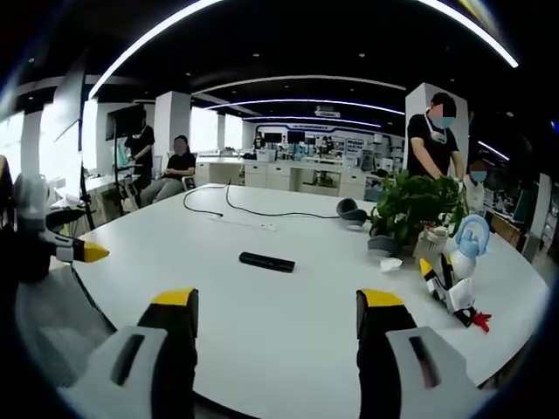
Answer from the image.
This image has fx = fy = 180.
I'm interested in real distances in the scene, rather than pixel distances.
### What's the as-the-crow-flies distance from pixel (341, 337) to pixel (191, 234)? Roughly is fine.
56 cm

### What's the range from the camera to pixel (242, 223)? Roughly is fine.
72 cm

### hey which is further back, pixel (157, 239) or pixel (295, 205)
pixel (295, 205)

### Please estimate how far pixel (181, 129) lies from pixel (162, 143). Roughly is fine.
57 cm

### pixel (191, 234) or pixel (181, 129) nearer to camera
pixel (191, 234)

### What distance is pixel (162, 143) from the camera at? Roughly is fine.
348 cm

